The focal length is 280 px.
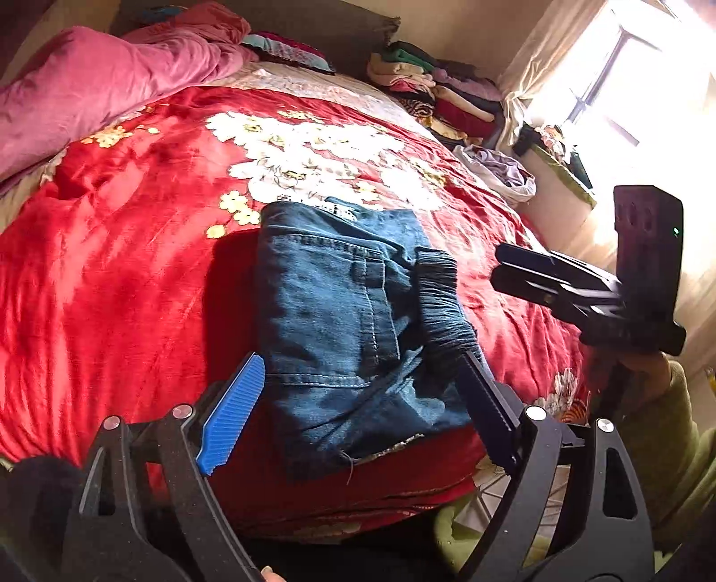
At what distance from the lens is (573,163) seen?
1436mm

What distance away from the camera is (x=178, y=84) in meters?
0.42

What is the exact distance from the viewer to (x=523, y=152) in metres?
1.62

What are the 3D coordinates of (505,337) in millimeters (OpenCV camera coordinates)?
(167, 59, 275)

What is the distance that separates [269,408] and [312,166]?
0.984ft

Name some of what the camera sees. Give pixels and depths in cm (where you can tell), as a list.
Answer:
- red floral blanket (125,287): 14.8 cm
- green sleeve (662,430)

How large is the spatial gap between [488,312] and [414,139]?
0.58m

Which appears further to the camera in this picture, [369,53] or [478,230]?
[369,53]

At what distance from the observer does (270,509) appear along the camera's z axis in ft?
0.43

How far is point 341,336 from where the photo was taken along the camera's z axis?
0.520ft

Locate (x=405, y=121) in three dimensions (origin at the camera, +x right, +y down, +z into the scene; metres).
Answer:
(0.185, -0.634, 0.920)

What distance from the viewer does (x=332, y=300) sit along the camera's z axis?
0.17m

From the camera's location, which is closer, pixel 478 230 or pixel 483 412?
pixel 483 412

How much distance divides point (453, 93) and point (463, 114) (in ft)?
0.54

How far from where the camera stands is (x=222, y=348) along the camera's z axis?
0.529ft

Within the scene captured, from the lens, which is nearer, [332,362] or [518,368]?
[332,362]

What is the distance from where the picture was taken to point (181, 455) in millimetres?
51

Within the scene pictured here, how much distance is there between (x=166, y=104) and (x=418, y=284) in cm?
57.3
